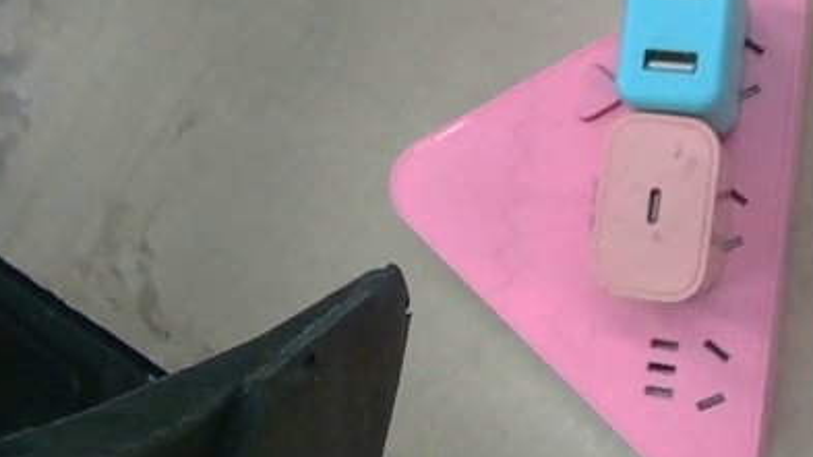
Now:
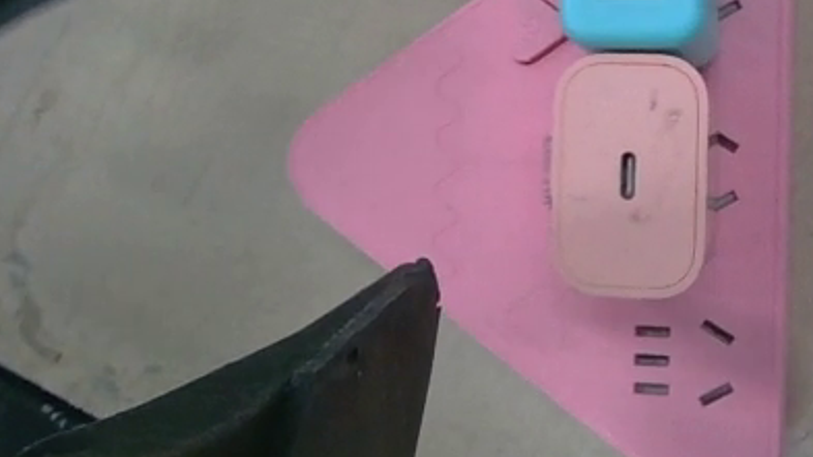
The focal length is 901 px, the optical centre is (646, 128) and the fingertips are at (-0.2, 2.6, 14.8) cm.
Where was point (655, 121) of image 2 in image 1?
[678, 166]
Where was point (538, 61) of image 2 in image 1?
[596, 119]
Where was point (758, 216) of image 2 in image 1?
[759, 259]
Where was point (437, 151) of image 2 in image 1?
[509, 182]
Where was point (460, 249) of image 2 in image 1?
[517, 263]
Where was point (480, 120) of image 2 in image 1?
[545, 162]
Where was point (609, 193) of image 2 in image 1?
[638, 218]
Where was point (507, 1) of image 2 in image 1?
[576, 70]
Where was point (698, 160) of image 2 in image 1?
[708, 198]
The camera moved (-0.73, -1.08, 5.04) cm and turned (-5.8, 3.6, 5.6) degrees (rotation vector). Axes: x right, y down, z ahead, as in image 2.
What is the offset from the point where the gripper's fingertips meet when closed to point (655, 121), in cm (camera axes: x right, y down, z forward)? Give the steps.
Match in image 1: (678, 166)
Lens distortion: small
Without the rotation = (678, 166) rotated by (5.8, -3.6, -5.6) degrees = (621, 74)
Parallax in y = 74 - 121 = -47 px
Pixels from centre = 74 - 128 = -54 px
Depth = (focal length × move down - pixels from centre × move ahead) / parallax = (901 × (-1.08) - (-54) × 5.04) / (-47) = (-973.08 - (-272.16)) / (-47) = -700.92 / (-47) = 14.9 cm
Right of the camera = (x - centre x) × depth / focal length = (655 - 646) × 14.9 / 901 = 0.1 cm
Down from the camera = (y - centre y) × depth / focal length = (121 - 128) × 14.9 / 901 = -0.1 cm
Offset = (right, down, depth) - fingertips = (0.1, -0.1, 14.9) - (-0.2, 2.6, 14.8) = (0.3, -2.7, 0.1) cm
Between the fingers? no
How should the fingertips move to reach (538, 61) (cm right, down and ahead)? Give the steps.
Match in image 1: (596, 119)
Lens distortion: small
Without the rotation = (596, 119) rotated by (5.8, -3.6, -5.6) degrees = (533, 35)
Parallax in y = 35 - 61 = -26 px
Pixels from centre = 35 - 128 = -93 px
Depth = (focal length × move down - pixels from centre × move ahead) / parallax = (901 × (-1.08) - (-93) × 5.04) / (-26) = (-973.08 - (-468.72)) / (-26) = -504.36 / (-26) = 19.4 cm
Right of the camera = (x - centre x) × depth / focal length = (538 - 646) × 19.4 / 901 = -2.3 cm
Down from the camera = (y - centre y) × depth / focal length = (61 - 128) × 19.4 / 901 = -1.4 cm
Offset = (right, down, depth) - fingertips = (-2.3, -1.4, 19.4) - (-0.2, 2.6, 14.8) = (-2.1, -4.0, 4.6) cm
Between the fingers? no
